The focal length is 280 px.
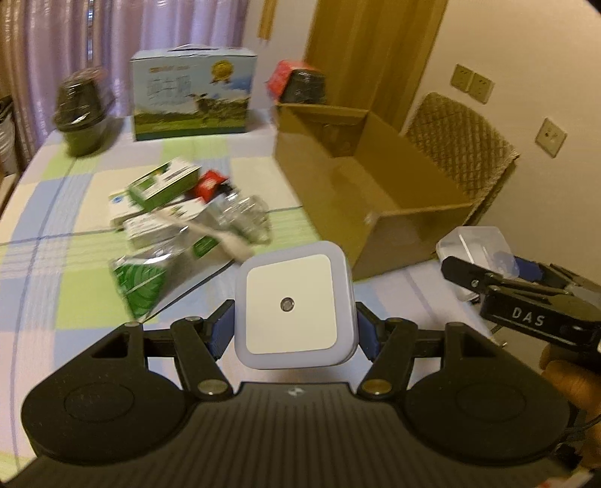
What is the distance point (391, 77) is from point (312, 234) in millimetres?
776

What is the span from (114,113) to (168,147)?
0.210 meters

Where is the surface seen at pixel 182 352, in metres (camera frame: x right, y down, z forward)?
(-0.034, 0.034, 0.075)

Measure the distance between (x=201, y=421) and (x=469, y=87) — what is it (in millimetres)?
1070

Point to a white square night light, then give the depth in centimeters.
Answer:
(295, 306), 13.3 centimeters

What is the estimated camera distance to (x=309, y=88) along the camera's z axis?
576 millimetres

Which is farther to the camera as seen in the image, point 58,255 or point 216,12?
point 216,12

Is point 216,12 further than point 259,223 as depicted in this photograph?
Yes

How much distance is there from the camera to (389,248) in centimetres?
36.6

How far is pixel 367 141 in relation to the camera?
1.991ft

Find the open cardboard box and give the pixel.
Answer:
(368, 188)

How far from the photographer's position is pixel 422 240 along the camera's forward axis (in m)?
0.393

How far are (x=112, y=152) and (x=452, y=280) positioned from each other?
2.146ft

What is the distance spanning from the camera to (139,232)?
35.4 cm

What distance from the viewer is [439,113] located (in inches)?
32.07

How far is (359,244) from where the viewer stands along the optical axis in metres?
0.347

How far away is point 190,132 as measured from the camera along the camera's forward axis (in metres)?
0.593

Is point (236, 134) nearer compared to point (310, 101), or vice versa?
point (310, 101)

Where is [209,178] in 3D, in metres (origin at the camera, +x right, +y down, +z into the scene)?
(-0.148, -0.104, 0.458)
